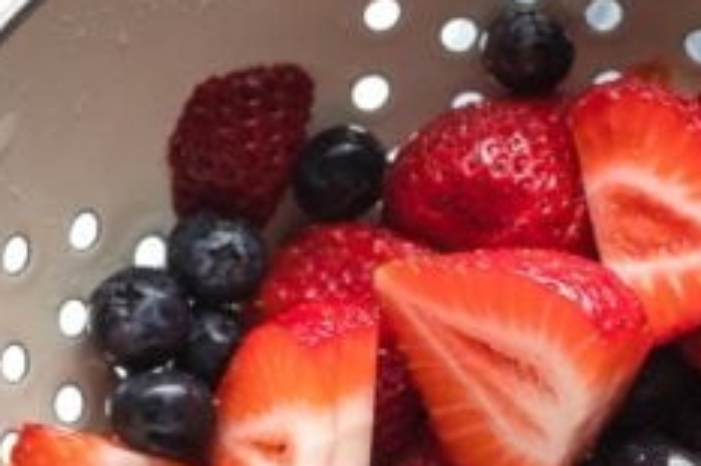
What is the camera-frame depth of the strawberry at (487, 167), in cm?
45.2
